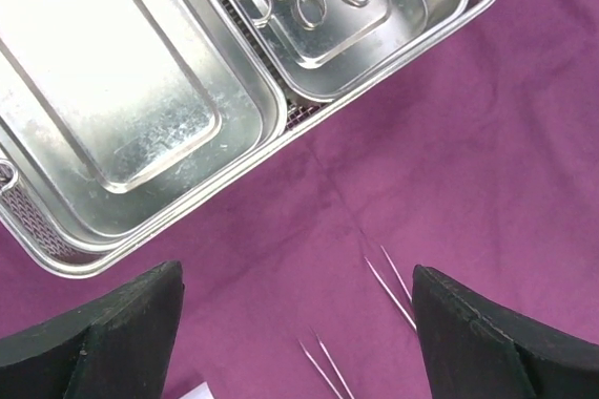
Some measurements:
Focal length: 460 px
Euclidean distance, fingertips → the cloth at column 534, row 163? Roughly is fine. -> Measured at the fingertips, my distance to the cloth is 13 inches.
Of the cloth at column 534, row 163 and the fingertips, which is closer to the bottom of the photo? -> The fingertips are closer to the bottom edge than the cloth at column 534, row 163.
